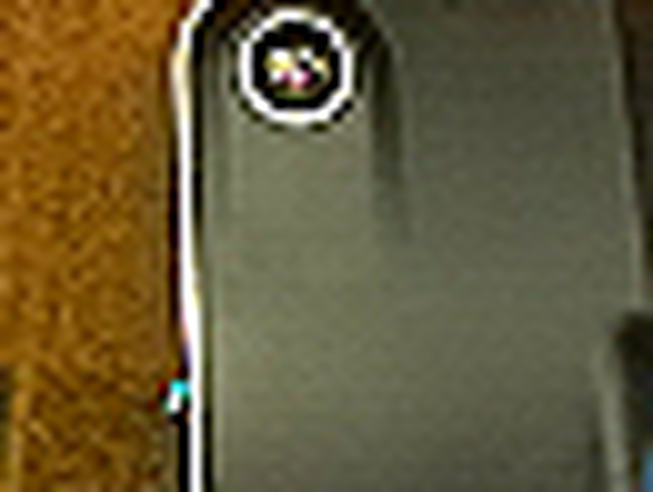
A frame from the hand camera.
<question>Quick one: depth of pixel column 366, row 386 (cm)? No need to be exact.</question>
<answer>43</answer>
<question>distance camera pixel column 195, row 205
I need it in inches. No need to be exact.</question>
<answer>18</answer>
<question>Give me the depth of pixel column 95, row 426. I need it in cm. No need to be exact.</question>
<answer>71</answer>
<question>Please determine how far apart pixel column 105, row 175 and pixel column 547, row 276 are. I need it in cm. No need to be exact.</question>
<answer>39</answer>
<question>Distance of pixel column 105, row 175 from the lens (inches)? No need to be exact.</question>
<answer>28</answer>
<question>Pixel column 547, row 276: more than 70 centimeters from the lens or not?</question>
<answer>no</answer>
